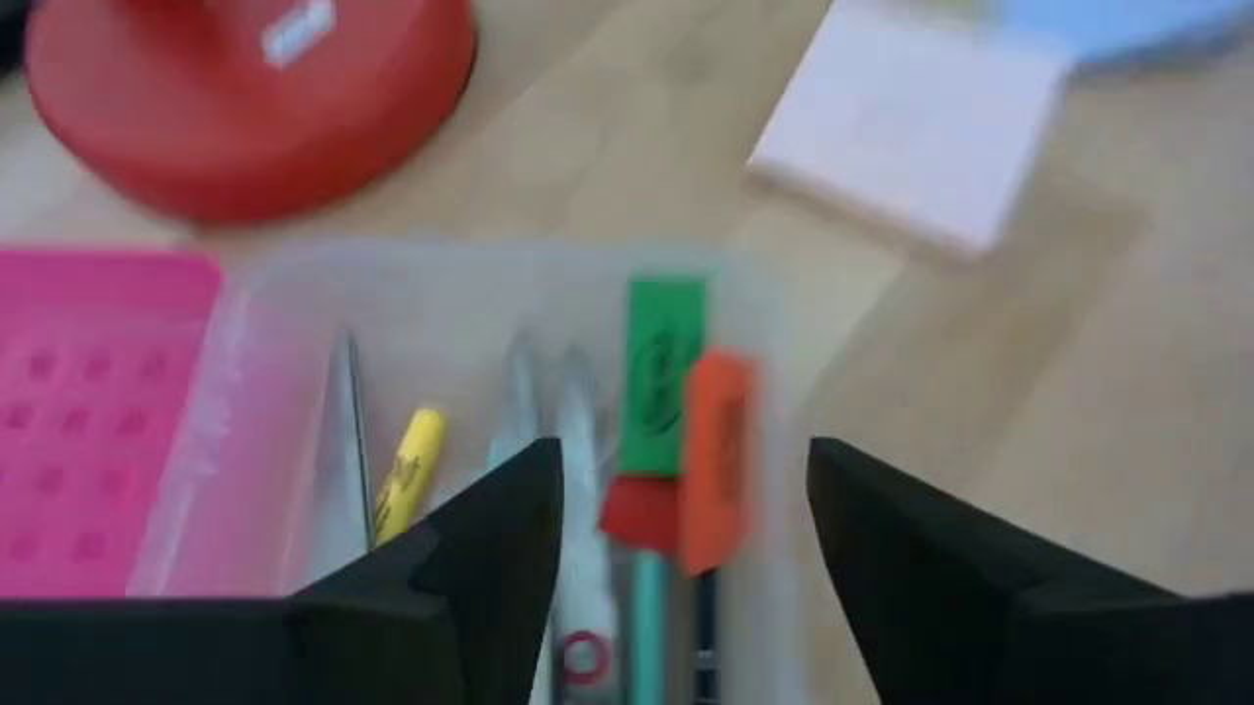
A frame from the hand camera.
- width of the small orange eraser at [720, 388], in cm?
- About 1.4 cm.
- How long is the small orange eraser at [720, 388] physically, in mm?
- About 48 mm.
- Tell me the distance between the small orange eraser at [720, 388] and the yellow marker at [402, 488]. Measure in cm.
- About 8.2 cm.
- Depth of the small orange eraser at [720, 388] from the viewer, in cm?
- About 14.3 cm.
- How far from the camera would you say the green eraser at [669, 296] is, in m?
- About 0.155 m.
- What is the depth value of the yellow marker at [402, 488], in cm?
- About 15.6 cm.
